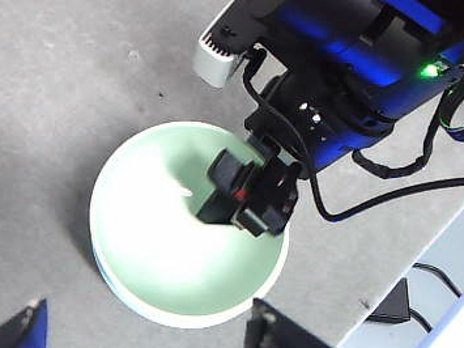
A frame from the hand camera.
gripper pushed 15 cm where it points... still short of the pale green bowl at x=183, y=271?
Yes
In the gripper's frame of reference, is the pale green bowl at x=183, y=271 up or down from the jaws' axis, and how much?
13.1 cm down
